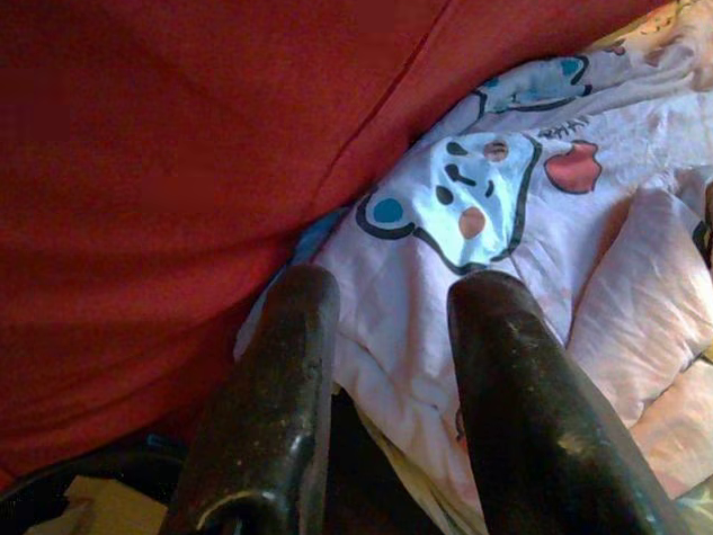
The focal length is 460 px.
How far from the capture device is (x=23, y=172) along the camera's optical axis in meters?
0.138

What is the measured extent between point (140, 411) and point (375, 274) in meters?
0.246

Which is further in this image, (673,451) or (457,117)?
(457,117)

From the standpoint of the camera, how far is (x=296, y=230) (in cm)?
36.7

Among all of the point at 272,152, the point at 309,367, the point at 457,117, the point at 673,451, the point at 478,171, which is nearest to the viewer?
the point at 309,367

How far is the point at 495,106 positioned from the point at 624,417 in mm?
404

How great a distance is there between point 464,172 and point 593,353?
193mm

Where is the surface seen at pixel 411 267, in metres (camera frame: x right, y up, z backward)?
(0.044, 0.000, -0.363)

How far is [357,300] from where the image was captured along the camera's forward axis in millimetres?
368

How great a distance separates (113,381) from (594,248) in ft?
1.345

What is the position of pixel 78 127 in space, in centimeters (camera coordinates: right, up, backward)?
(-8.3, 4.2, -13.4)

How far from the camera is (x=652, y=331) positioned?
31.5 cm

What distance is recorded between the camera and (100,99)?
129 millimetres

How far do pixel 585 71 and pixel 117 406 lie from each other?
673 millimetres

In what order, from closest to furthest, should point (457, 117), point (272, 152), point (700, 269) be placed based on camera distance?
point (272, 152) < point (700, 269) < point (457, 117)

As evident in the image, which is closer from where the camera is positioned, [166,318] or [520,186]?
[166,318]

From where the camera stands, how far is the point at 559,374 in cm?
6.3

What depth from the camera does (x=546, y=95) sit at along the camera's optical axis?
23.14 inches

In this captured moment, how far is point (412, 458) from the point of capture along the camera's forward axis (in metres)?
0.334

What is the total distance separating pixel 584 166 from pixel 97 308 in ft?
1.439

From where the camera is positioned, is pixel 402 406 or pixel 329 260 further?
pixel 329 260

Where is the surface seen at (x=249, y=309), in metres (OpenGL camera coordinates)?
(-0.099, -0.039, -0.419)

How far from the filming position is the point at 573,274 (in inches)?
14.66
